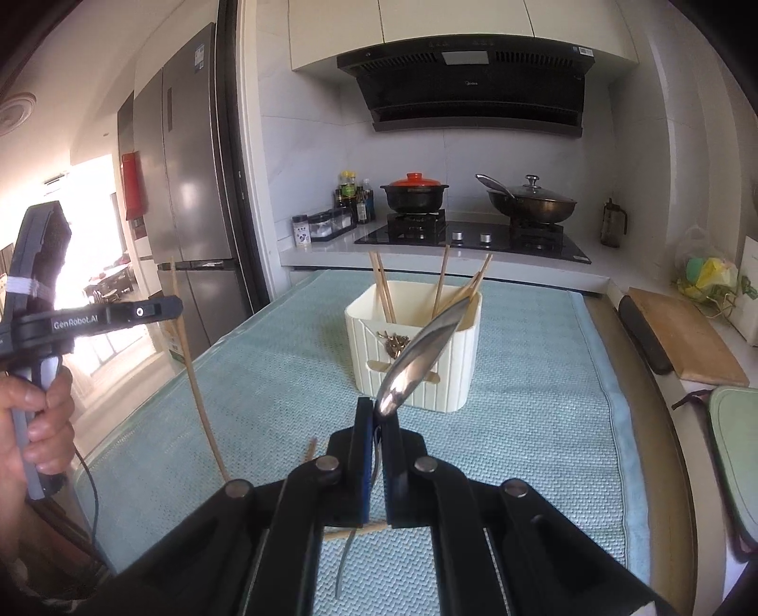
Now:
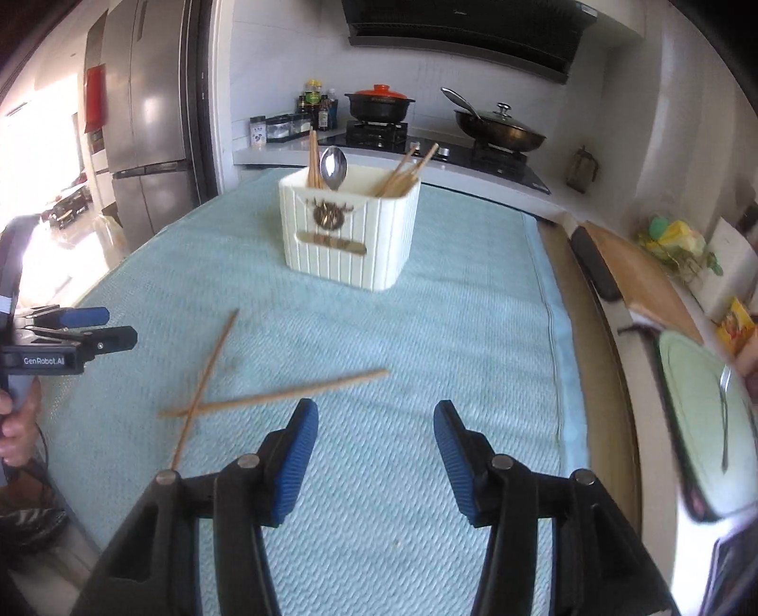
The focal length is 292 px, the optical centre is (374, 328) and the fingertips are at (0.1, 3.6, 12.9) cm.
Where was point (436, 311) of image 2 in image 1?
[507, 425]
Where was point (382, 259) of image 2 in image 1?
[455, 384]
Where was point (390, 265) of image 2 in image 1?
[462, 388]
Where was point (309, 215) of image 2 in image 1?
[381, 347]
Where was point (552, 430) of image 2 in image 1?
[617, 518]
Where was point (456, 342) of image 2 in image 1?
[528, 453]
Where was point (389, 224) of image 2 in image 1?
[461, 352]
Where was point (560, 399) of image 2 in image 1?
[624, 487]
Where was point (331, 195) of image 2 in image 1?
[403, 328]
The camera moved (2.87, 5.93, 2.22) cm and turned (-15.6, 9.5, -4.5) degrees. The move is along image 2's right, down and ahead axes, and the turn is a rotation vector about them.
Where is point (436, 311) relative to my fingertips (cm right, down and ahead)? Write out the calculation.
Match in image 1: (507, 425)
Lens distortion: too large to triangulate
Estimated depth ≈ 35.8 cm
Right of the camera = (x - centre x) × depth / focal length = (436 - 374) × 35.8 / 292 = 7.6 cm
Down from the camera = (y - centre y) × depth / focal length = (311 - 328) × 35.8 / 292 = -2.1 cm
Offset = (right, down, depth) - fingertips = (7.6, -2.1, 35.8) - (0.1, 3.6, 12.9) = (7.5, -5.7, 22.9) cm
If I closed now, would that point be between the fingertips? no
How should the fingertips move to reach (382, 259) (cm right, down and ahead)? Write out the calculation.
Match in image 1: (455, 384)
Lens distortion: too large to triangulate
Estimated depth ≈ 33.8 cm
Right of the camera = (x - centre x) × depth / focal length = (382 - 374) × 33.8 / 292 = 0.9 cm
Down from the camera = (y - centre y) × depth / focal length = (259 - 328) × 33.8 / 292 = -8.0 cm
Offset = (right, down, depth) - fingertips = (0.9, -8.0, 33.8) - (0.1, 3.6, 12.9) = (0.8, -11.6, 20.9) cm
If I closed now, would that point be between the fingertips? no
